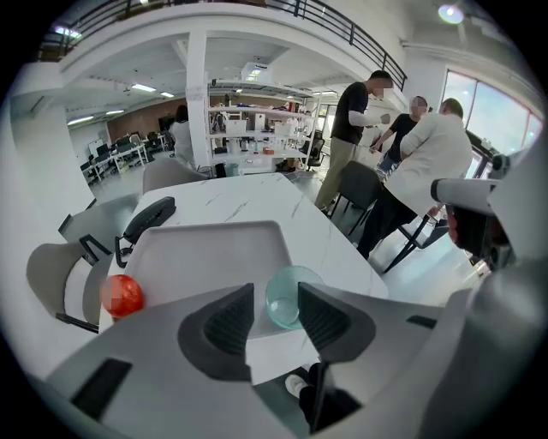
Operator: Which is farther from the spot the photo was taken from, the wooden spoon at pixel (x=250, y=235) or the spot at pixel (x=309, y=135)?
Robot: This image doesn't seem to have a wooden spoon in it.
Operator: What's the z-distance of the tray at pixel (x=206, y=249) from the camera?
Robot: About 11.0 inches.
